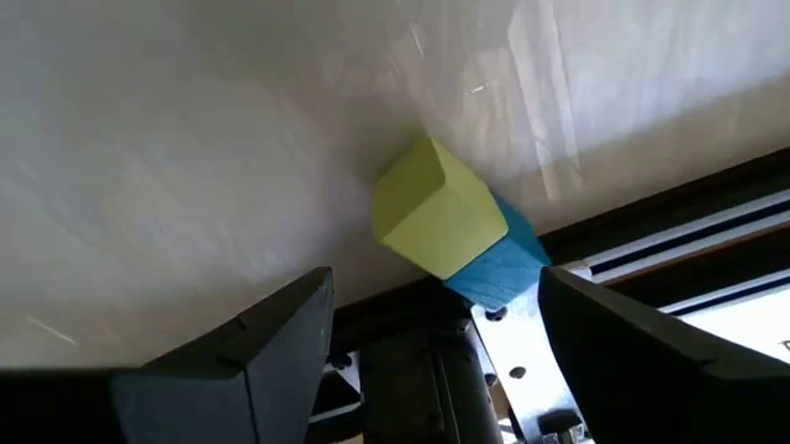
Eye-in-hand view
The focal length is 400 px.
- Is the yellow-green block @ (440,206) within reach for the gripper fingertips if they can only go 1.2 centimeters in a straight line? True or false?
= false
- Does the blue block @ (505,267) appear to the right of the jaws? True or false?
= true
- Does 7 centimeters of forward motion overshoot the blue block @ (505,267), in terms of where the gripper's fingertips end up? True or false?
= true
